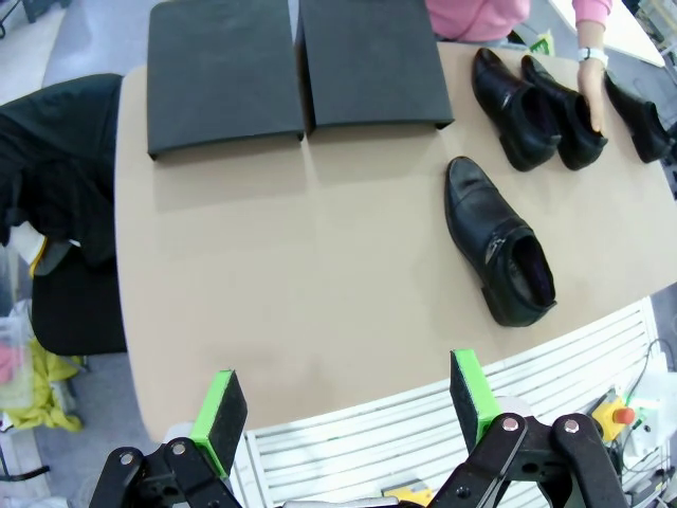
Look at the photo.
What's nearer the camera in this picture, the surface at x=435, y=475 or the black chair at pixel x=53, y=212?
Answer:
surface at x=435, y=475
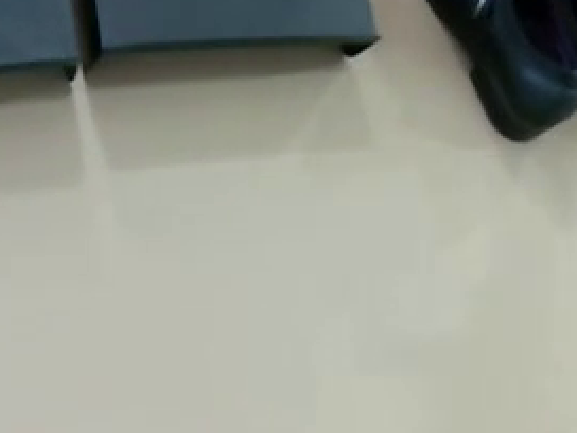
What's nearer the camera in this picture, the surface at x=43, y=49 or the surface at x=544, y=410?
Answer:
surface at x=43, y=49
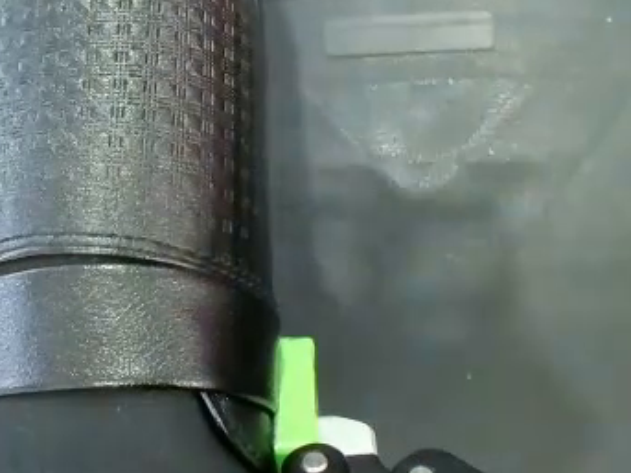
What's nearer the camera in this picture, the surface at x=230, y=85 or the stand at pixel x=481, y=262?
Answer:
surface at x=230, y=85
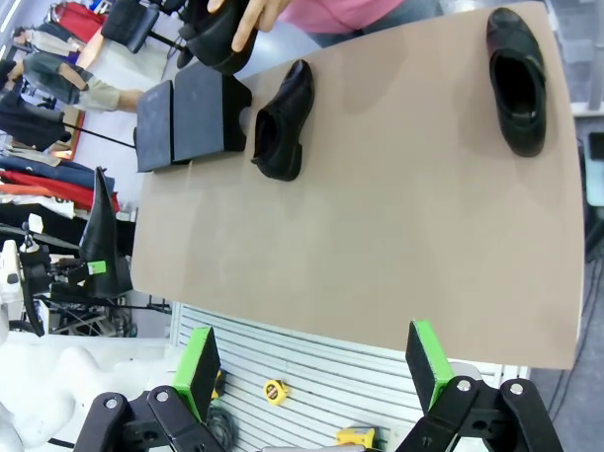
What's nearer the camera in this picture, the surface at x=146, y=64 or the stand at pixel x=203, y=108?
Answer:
stand at pixel x=203, y=108
